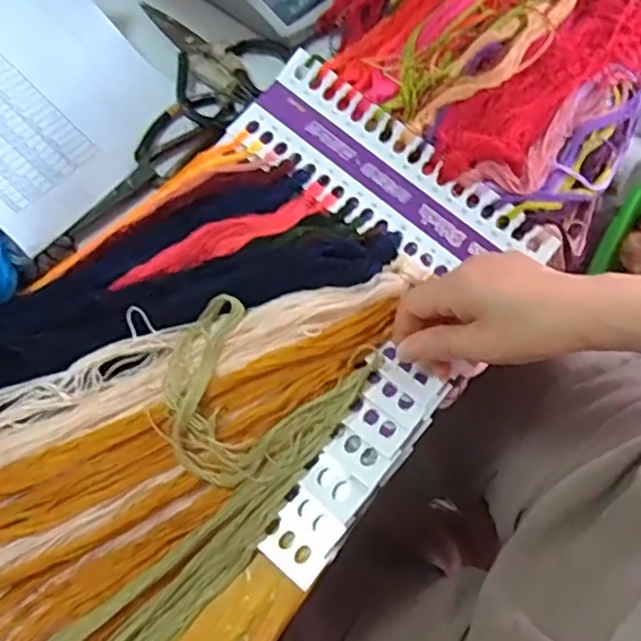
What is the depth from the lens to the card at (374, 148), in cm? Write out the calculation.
Edges: (283, 67), (547, 262)
True size across the view ~ 23.9 cm
Size in the image = sqrt((547 - 283)**2 + (262 - 67)**2) = 328 px
Focal length ~ 640 px
Depth = focal length * true size / size in the image = 640 * 23.9 / 328 = 46.6 cm
